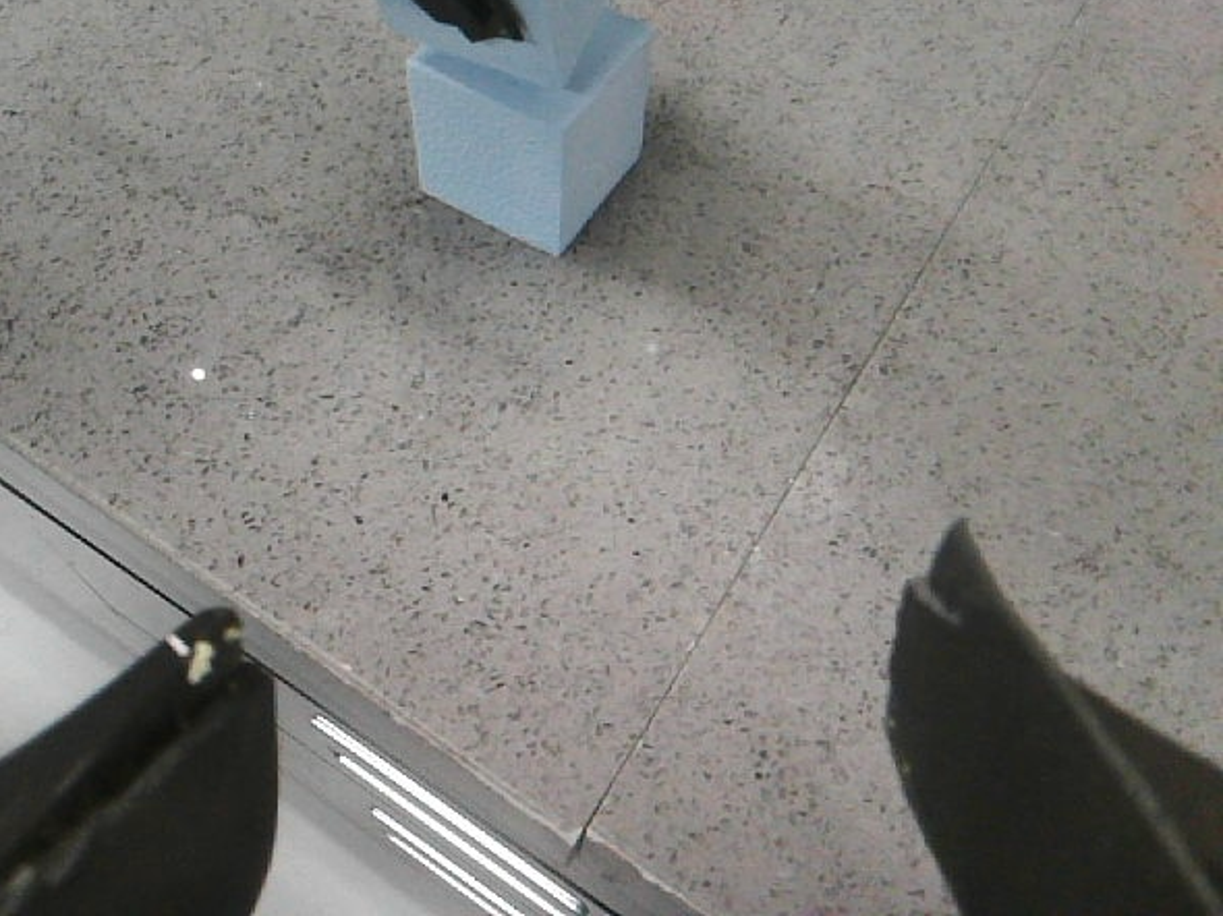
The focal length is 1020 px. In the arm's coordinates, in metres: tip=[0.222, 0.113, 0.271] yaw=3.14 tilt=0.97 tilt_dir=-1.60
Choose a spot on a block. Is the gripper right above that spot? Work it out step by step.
Block: at (525, 154)
Spot straight below the gripper: (562, 909)
Gap right in the image ~ -0.009 m
Gap up in the image ~ 0.210 m
Image right, in the arm's axes = (cos(yaw), sin(yaw)) = (cos(3.14), sin(3.14)) = (-1.000, 0.002)
Image up, in the arm's axes = (-sin(yaw), cos(yaw)) = (-0.002, -1.000)
Move = gap right * image right + gap up * image up = -0.009 * (-1.000, 0.002) + 0.210 * (-0.002, -1.000) = (0.009, -0.210) m
Target = tip + move = (0.222, 0.113) + (0.009, -0.210) = (0.231, -0.097) m
Distance to move = sqrt(0.009**2 + (-0.210)**2) = 0.210 m
Lined up (within 0.02 m)? 0.210 >= 0.02, so no
